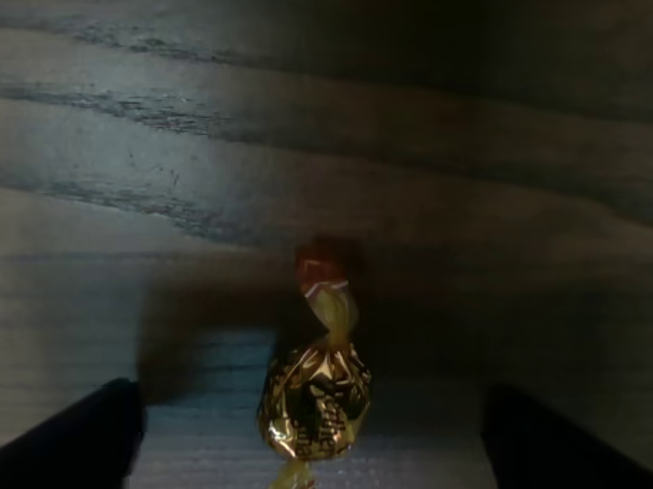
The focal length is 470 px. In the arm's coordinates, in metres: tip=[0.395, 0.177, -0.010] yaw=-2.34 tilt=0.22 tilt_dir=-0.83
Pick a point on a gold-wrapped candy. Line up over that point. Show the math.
Gold-wrapped candy: at (316, 390)
Where the gripper would land: (321, 380)
Error right in the image: about -0.001 m
Error up in the image: about 0.005 m, after correcting for the viewing angle (in raw pixels, the point is below the landing spot)
Image right, in the arm's axes = (cos(yaw), sin(yaw)) = (cos(-2.34), sin(-2.34)) = (-0.696, -0.718)
Image up, in the arm's axes = (-sin(yaw), cos(yaw)) = (0.718, -0.696)
Move = error right * image right + error up * image up = -0.001 * (-0.696, -0.718) + 0.005 * (0.718, -0.696) = (0.004, -0.003) m
Goal = tip + move = (0.395, 0.177) + (0.004, -0.003) = (0.399, 0.174) m
Length of the move = sqrt(0.004^2 + (-0.003)^2) = 0.005 m
Lined up already (within 0.02 m)? 0.005 < 0.02, so yes
